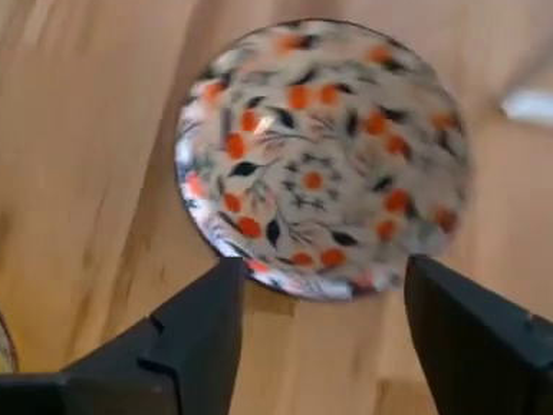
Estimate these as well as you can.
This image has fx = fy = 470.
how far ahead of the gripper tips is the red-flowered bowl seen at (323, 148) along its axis about 5.2 in
